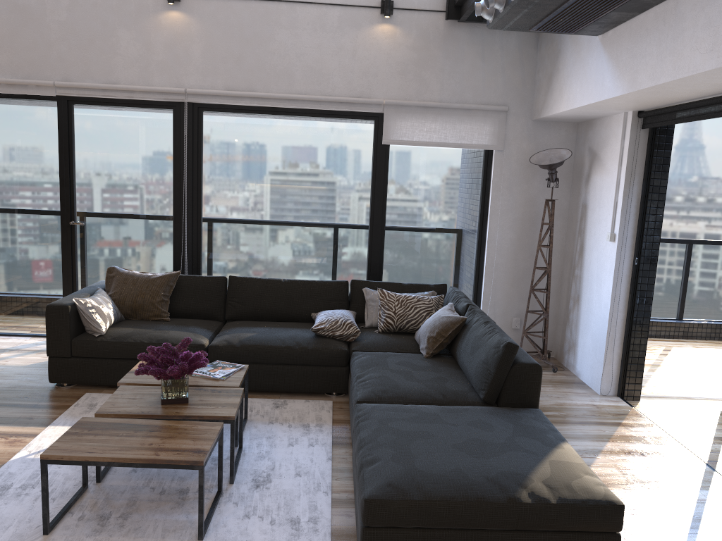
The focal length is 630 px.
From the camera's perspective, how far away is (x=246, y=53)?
5.08 metres

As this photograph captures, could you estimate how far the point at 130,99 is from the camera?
5.15 meters

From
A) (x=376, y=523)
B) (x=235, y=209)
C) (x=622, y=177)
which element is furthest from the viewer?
(x=235, y=209)

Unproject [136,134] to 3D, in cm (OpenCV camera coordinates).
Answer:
(-188, -122, 523)

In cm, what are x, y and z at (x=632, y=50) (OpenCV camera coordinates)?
(152, -129, 349)

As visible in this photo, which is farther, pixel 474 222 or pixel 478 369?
pixel 474 222

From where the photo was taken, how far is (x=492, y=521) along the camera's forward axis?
7.65ft

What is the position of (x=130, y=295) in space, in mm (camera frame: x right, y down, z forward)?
(-1720, 115, 4656)

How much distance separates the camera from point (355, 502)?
277 cm

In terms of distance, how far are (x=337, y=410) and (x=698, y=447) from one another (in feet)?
7.39

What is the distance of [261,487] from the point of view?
3021mm

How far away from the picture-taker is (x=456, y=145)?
5.26m

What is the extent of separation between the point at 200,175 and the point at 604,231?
3278mm

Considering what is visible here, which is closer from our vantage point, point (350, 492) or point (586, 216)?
point (350, 492)

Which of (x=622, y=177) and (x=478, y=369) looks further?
(x=622, y=177)

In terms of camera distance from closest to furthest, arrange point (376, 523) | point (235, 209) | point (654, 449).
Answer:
1. point (376, 523)
2. point (654, 449)
3. point (235, 209)

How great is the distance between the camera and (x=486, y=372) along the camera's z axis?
133 inches

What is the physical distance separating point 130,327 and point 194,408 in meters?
1.60

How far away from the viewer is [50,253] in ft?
17.5

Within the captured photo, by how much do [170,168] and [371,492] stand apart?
3797 mm

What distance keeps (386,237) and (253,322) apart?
1411 mm

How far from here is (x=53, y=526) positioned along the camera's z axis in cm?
260

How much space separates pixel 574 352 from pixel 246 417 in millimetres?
2802
